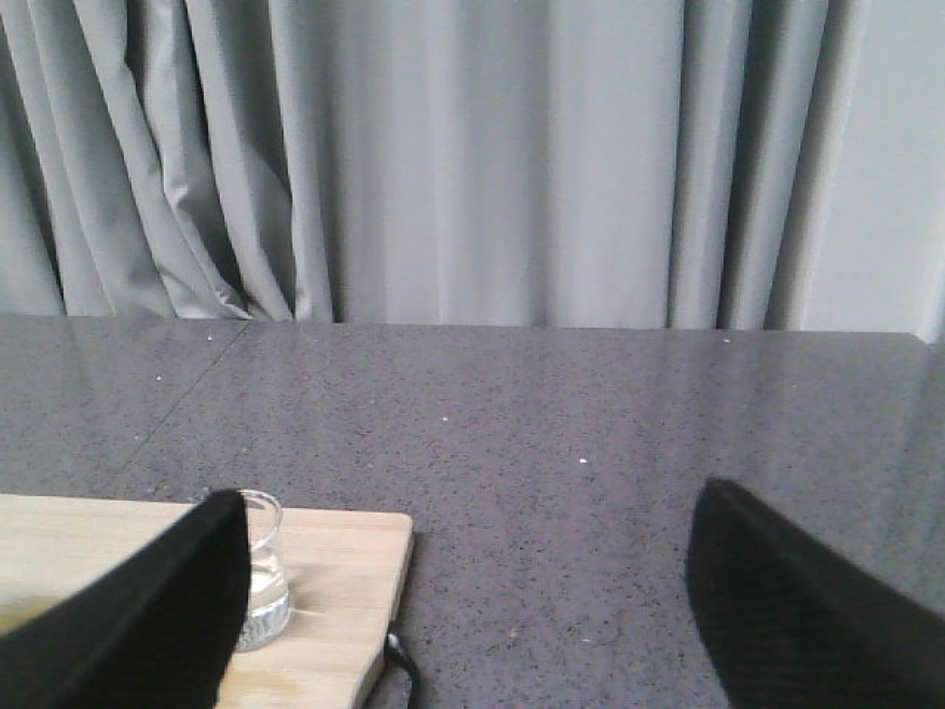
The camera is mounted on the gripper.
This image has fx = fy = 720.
[request] From the wrist cam's point of view, where is the wooden cutting board at 346,557 relative to the gripper's aim, horizontally and vertically in mm? Answer in JSON. Use signs: + is right and down.
[reply] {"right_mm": -71, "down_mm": 187}
[request] Which way and how far, horizontally and vertically, to line the fingers up with the cup at 270,604 in mm? Answer in JSON. Count right and down as positive.
[reply] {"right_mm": -98, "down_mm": 174}
[request] By how much should the gripper move forward to bring its tips level with the wooden cutting board at 346,557 in mm? Answer in JSON.
[reply] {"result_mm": 242}
